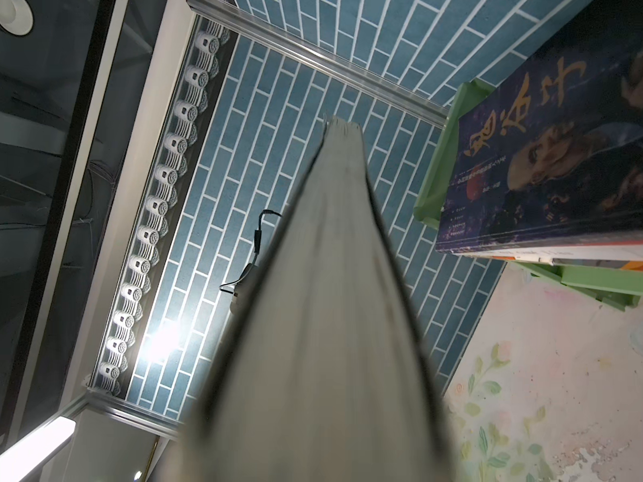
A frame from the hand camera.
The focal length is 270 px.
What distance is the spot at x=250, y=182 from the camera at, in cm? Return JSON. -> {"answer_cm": 72}
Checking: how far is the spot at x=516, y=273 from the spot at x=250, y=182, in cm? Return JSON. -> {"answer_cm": 69}
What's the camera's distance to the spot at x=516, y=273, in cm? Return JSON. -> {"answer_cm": 64}
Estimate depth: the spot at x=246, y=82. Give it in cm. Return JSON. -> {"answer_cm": 70}
